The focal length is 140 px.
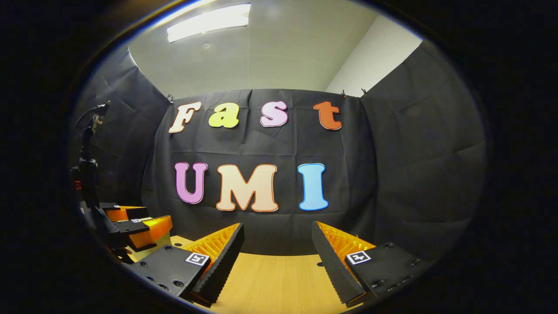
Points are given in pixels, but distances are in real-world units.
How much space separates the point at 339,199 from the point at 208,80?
2851 millimetres

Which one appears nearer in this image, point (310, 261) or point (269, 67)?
point (310, 261)

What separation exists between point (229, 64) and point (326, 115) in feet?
6.362

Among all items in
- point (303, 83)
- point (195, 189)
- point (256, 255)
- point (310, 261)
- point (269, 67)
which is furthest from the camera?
point (303, 83)

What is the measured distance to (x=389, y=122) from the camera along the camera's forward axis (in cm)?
70.3

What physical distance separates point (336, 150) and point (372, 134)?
15.19 inches

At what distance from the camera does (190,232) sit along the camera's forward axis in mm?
674

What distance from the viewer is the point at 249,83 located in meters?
2.188

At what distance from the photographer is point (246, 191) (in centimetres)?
76.3

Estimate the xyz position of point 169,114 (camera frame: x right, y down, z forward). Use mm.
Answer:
(-1033, -501, 943)

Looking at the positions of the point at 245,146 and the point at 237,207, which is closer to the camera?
the point at 237,207

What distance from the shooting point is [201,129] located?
89.8 centimetres

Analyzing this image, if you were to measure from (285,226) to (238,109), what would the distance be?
0.963 metres

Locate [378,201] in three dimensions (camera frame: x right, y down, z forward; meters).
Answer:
(0.658, 0.307, 0.711)

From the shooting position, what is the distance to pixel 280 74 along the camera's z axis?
1.969m

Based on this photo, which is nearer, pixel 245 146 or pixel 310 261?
pixel 310 261

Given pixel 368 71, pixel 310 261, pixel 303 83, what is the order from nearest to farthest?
pixel 310 261, pixel 368 71, pixel 303 83

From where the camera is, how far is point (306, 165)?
80.6 cm

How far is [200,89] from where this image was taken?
7.044 ft

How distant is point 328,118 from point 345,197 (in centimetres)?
62.5

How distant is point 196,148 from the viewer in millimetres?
846

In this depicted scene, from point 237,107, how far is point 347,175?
3.119 ft

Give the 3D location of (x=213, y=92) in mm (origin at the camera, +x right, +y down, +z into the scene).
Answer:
(-600, -711, 1040)
